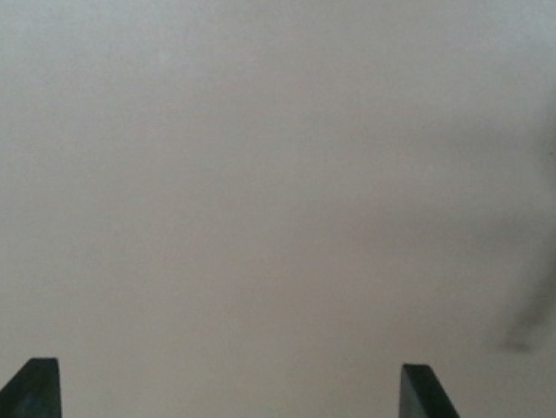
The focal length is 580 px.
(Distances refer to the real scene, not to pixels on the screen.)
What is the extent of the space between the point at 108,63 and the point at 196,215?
0.184 metres

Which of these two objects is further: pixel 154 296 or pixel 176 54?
pixel 154 296

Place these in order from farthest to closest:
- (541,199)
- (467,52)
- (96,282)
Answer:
(96,282) > (541,199) > (467,52)

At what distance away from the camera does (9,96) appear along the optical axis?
598mm

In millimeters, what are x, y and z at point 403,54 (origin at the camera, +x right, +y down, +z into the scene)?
(126, -156, 576)

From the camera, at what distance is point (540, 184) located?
607mm

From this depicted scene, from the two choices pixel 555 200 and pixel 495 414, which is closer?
pixel 555 200

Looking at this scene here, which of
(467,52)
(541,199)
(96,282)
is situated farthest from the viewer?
(96,282)

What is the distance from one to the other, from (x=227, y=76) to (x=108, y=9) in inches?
5.45

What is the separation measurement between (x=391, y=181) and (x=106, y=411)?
0.429 metres

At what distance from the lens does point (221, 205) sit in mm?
623

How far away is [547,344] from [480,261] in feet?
0.413

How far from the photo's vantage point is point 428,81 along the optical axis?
0.582 m

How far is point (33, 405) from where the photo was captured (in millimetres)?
135

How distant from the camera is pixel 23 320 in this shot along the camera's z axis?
667mm

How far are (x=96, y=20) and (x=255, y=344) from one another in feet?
1.282

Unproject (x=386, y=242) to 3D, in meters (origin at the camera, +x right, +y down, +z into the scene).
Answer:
(0.117, 0.035, 0.629)

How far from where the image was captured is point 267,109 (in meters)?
0.594

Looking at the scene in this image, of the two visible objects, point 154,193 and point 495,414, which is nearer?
point 154,193

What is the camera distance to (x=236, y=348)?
0.668 m

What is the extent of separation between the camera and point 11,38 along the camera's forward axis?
0.582 m

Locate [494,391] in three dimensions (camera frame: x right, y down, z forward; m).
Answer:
(0.246, 0.207, 0.672)

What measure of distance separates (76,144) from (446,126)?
1.276 ft
